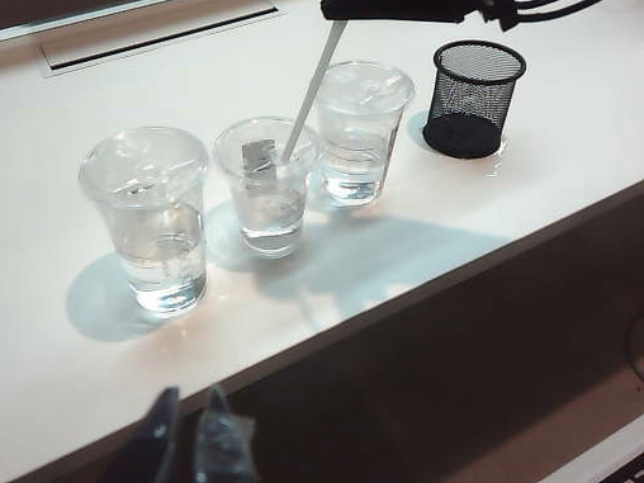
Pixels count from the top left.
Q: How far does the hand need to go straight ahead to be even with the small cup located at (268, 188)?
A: ~0.342 meters
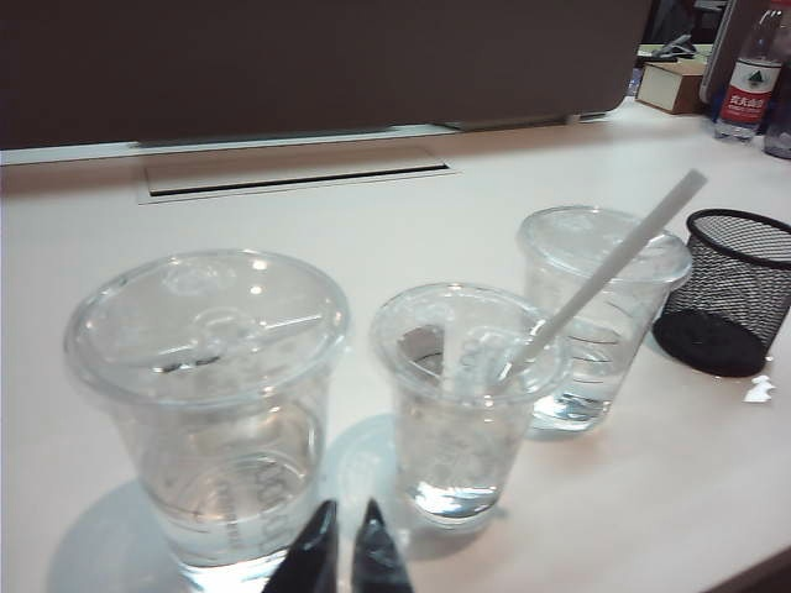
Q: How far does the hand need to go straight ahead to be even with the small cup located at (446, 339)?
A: ~0.160 meters
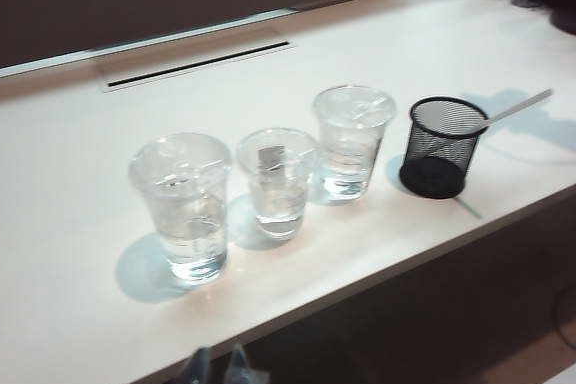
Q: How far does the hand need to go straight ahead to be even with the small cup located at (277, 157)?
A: ~0.379 meters
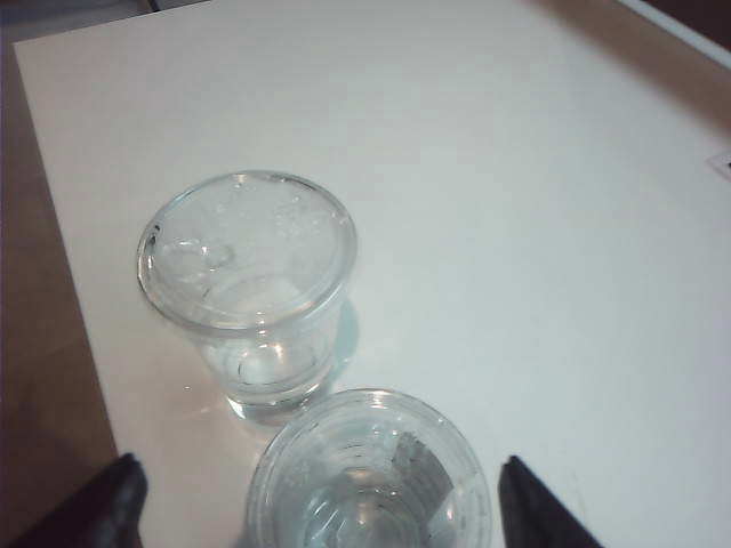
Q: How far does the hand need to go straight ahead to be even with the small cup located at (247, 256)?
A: ~0.136 meters
